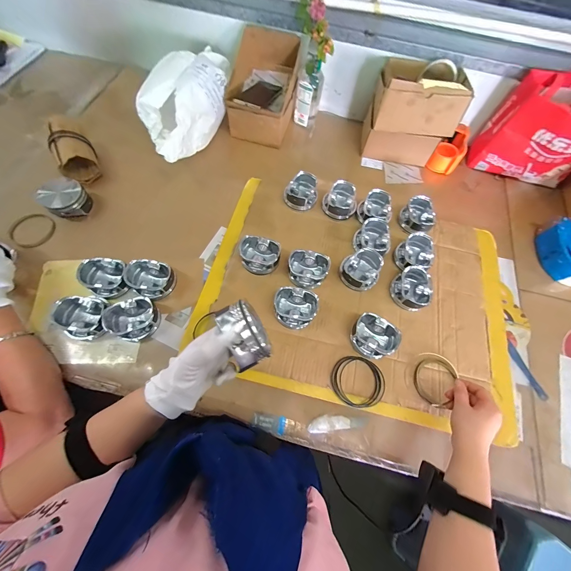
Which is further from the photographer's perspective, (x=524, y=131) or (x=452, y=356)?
(x=524, y=131)

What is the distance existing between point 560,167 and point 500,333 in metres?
0.472

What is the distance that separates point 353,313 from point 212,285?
0.312m

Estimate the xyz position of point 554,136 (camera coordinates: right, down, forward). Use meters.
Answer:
(0.615, -0.340, 0.587)

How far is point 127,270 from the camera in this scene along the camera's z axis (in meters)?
0.510

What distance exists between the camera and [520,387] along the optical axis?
0.512m

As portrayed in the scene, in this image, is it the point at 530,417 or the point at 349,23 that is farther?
the point at 349,23

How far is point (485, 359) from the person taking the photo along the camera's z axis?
1.707 feet

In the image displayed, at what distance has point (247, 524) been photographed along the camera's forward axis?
0.194 meters

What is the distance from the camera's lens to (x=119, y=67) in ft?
2.554

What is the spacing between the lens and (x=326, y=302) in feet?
1.811

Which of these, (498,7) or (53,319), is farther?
(498,7)

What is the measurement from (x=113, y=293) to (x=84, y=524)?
1.411 feet

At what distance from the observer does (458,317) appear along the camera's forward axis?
0.556 metres

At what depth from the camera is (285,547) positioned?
0.192m

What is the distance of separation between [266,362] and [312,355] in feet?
0.294

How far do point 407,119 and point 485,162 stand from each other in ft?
0.922

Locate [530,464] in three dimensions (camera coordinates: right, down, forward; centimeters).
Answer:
(44.0, 32.2, 46.1)

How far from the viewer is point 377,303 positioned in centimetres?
55.4

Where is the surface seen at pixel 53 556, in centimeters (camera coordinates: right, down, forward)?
(-14.4, 16.8, 16.0)

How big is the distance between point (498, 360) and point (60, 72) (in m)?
1.372

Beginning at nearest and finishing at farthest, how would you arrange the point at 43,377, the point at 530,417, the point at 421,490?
the point at 421,490, the point at 43,377, the point at 530,417

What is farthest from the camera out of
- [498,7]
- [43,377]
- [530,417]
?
[498,7]
